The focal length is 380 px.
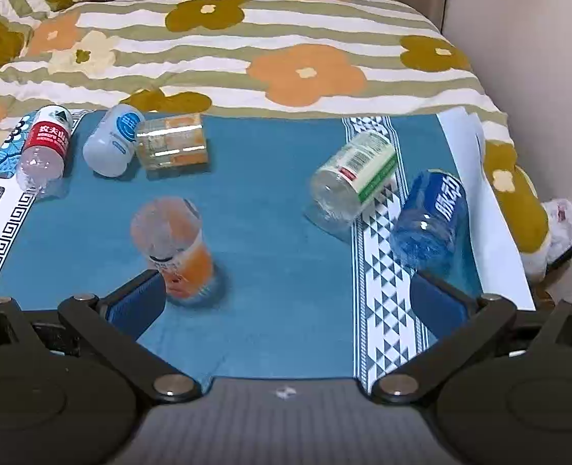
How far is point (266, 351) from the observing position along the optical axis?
0.315m

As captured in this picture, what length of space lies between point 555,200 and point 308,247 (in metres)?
0.717

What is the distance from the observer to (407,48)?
0.931m

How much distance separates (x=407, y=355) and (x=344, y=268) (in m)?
0.103

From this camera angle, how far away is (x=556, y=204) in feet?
2.356

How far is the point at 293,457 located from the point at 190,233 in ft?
0.819

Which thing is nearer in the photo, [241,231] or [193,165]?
[241,231]

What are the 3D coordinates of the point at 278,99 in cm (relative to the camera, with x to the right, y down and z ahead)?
(-1.6, -28.7, 79.6)

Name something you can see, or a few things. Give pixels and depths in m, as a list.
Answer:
- striped flower-print quilt (228, 42): 0.924 m
- teal mat (269, 278): 0.356 m
- blue label (127, 125): 0.401 m
- orange label (172, 146): 0.393 m

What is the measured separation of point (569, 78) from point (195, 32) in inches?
39.31

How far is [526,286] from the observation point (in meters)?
0.286

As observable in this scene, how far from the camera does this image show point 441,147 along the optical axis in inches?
18.12

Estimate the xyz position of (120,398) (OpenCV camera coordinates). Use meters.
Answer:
(-0.027, 0.028, 0.054)

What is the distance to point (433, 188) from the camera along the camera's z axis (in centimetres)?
34.4

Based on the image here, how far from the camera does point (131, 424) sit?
0.049 meters

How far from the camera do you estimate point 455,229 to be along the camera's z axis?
32.7 cm

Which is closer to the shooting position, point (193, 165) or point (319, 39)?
point (193, 165)

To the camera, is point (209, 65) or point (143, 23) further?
point (143, 23)
